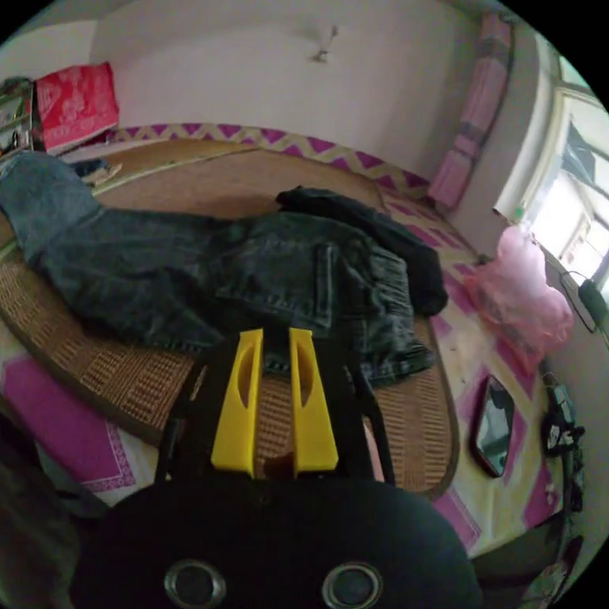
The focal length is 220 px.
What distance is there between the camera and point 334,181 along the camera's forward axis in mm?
1525

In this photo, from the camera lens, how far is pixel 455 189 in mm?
1684

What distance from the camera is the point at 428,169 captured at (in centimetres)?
199.0

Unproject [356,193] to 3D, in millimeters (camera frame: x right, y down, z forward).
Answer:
(367, -765, 1438)

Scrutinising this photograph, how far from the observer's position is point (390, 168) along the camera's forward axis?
2.08 metres

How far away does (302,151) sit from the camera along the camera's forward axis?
215.1 cm

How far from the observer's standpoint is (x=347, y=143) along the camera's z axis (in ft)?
6.70

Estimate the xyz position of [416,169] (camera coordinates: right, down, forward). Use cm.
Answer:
(122.1, -146.4, 202.2)

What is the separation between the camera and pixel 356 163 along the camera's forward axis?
2.13m

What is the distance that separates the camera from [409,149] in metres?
1.94

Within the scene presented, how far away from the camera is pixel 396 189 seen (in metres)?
2.18

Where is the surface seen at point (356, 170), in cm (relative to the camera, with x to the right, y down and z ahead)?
(57.9, -144.5, 216.3)
